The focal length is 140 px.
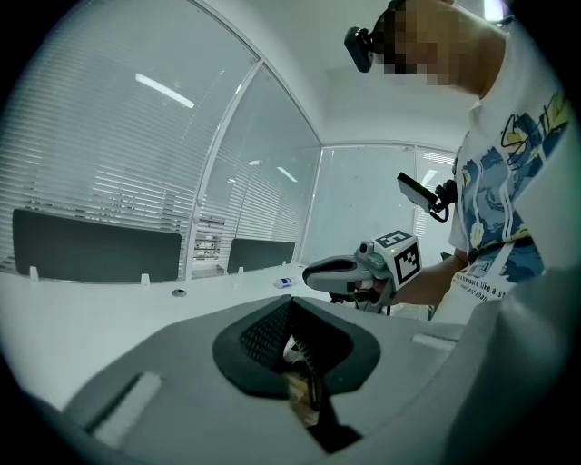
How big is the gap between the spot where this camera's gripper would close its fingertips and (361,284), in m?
0.12

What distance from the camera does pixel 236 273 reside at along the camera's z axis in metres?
0.86

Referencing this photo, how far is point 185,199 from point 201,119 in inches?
16.91

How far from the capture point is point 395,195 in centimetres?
118.0

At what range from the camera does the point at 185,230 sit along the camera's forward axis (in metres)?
0.58

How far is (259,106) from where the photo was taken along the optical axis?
778 millimetres

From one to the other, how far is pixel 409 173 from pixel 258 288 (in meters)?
1.76

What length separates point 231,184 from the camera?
76.4 cm

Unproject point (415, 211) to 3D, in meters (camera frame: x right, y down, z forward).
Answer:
(1.231, -0.183, 1.061)

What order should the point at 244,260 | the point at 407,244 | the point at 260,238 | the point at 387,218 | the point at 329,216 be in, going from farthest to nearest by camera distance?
1. the point at 329,216
2. the point at 387,218
3. the point at 260,238
4. the point at 244,260
5. the point at 407,244

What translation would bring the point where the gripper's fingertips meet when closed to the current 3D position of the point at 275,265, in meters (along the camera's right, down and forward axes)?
(-0.140, 0.275, 1.111)

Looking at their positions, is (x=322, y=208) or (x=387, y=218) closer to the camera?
(x=387, y=218)

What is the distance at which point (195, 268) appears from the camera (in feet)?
2.15

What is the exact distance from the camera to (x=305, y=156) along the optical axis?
4.588ft

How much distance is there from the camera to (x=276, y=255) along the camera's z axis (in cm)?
120.7

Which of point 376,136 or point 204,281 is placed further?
point 376,136

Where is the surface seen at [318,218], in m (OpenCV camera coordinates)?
(0.335, -0.136, 1.603)

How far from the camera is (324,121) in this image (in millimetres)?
1643

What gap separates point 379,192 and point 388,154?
0.49 metres

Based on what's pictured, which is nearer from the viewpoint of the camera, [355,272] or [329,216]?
[355,272]

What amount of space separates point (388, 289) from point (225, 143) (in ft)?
3.07

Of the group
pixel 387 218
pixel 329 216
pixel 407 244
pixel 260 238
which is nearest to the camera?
pixel 407 244

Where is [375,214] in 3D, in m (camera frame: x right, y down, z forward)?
(0.880, -0.155, 1.275)

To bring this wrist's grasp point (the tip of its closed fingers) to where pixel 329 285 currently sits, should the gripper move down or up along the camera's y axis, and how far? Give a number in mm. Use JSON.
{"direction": "down", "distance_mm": 30}

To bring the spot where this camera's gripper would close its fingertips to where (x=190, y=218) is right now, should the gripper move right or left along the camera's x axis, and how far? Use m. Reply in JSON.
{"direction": "left", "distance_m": 0.508}

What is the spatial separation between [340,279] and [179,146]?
0.80m

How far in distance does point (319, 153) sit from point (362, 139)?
22.99 inches
